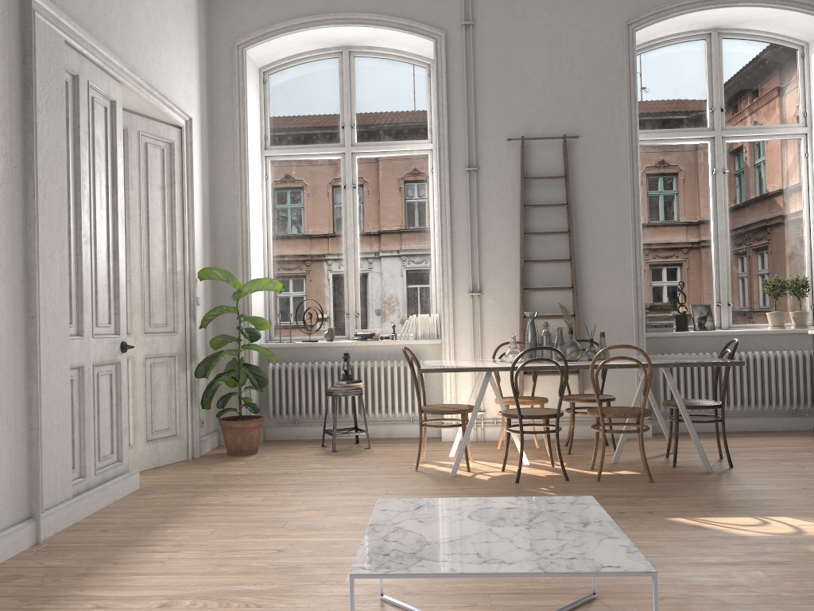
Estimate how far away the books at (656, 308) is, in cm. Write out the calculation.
Opposite edges: (645, 308), (670, 309)
Physical size ≈ 24.5 cm
Size in pixels = √((670 − 645)² + (309 − 308)²) = 25 px
Focal length ≈ 700 px
Distance from the camera = focal length × physical size / size in pixels = 700 × 24.5 / 25 = 686.0 cm
